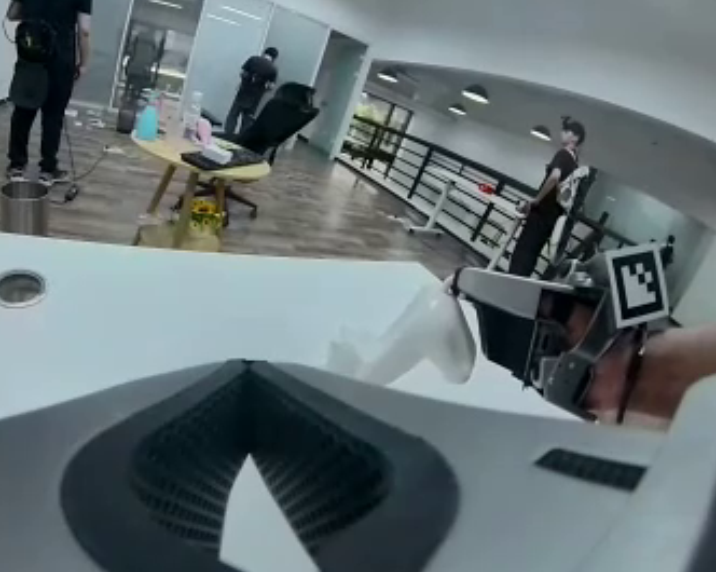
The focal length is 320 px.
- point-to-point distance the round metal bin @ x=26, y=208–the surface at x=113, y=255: 4.2ft
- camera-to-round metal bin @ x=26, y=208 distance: 3.1ft
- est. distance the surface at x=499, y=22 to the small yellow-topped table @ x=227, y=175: 14.2ft
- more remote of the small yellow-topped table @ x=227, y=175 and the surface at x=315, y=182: the surface at x=315, y=182
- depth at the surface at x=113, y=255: 1.2ft
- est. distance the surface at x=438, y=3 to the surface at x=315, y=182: 10.8ft
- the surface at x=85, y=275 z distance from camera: 1.0ft
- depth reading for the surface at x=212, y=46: 12.2ft
